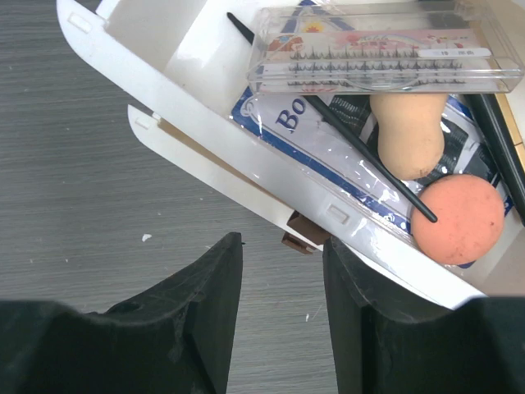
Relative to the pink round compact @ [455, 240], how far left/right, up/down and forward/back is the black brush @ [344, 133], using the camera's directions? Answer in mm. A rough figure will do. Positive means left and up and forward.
61, 57, -4
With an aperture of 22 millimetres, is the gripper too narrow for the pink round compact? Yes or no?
Yes.
